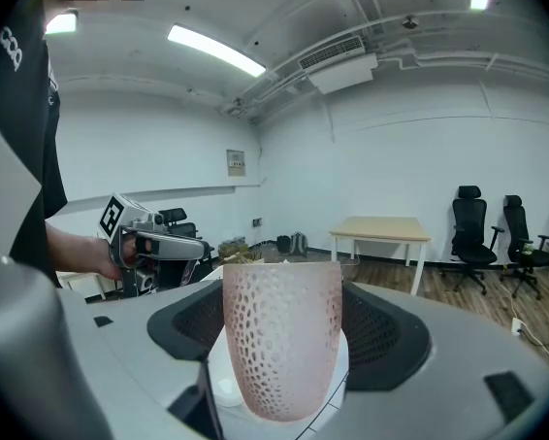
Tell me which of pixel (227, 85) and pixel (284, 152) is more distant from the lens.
Pixel (284, 152), by depth.
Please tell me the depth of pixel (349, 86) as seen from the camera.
The depth is 1.74 m.
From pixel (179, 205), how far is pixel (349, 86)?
I'd say 3.53 m.
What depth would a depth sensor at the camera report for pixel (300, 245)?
Depth: 2.78 m.
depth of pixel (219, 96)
Roughly 2.06 m.
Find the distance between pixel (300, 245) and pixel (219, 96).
Straight line: 3.16 m.
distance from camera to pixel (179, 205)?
I'd say 2.28 m.
